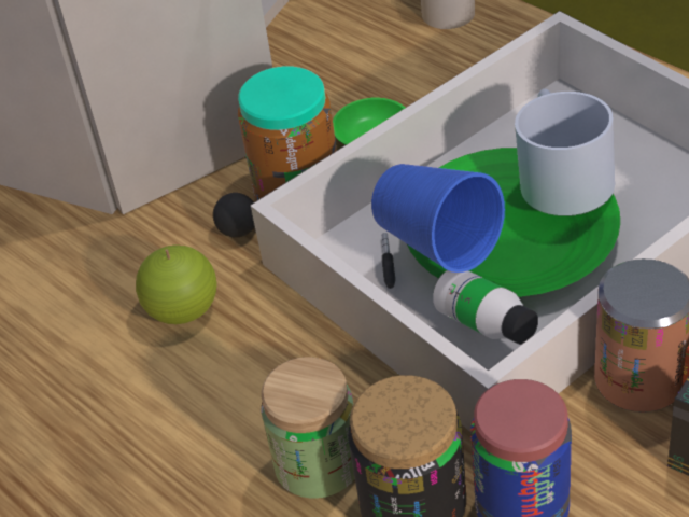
Estimate the distance from the camera to point x=216, y=226. Give it in centimeters. Return JSON.
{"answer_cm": 125.9}

Give the 3D distance separating the plug at x=388, y=263 and the mug at x=565, y=169. Give it in centimeters. Return JSON.
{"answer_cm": 18.1}

How much distance lies between the bottle at x=484, y=307 and point x=494, y=259, point to point? Give it in centimeters. Return JSON.
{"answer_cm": 13.1}

Please verify whether the lens is less than 80 cm from point x=385, y=345. Return JSON.
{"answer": false}

